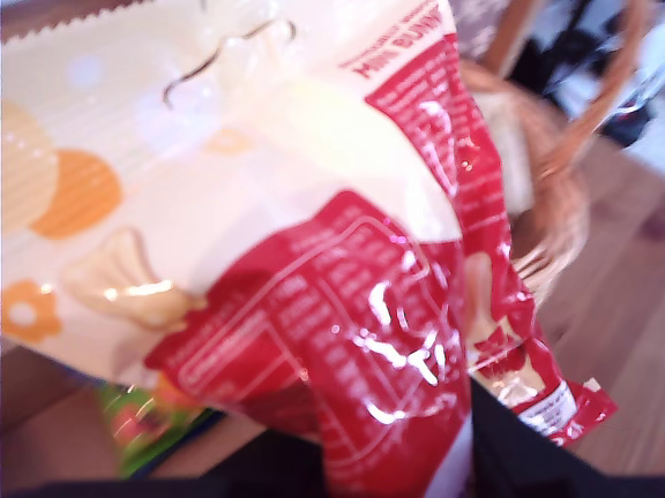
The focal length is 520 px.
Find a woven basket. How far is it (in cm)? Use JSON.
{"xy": [550, 232], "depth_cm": 29.2}
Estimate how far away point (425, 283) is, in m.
0.091
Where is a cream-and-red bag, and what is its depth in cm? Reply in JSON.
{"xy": [266, 229], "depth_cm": 8.3}
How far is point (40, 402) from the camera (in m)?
0.294
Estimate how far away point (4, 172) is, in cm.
7.7
